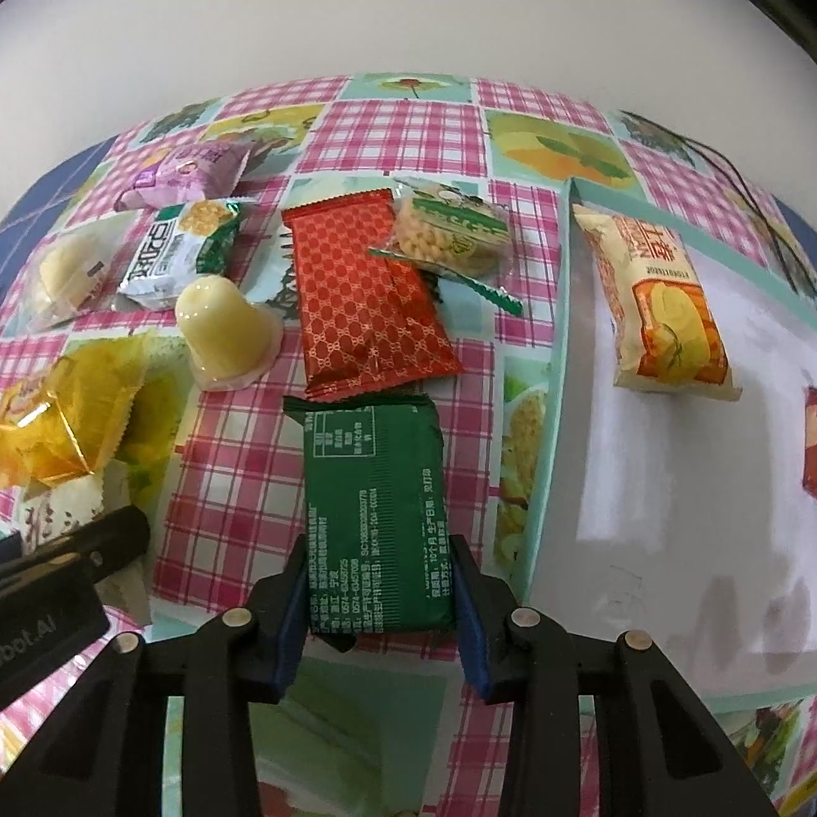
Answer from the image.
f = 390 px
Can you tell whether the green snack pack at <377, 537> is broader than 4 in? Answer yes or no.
no
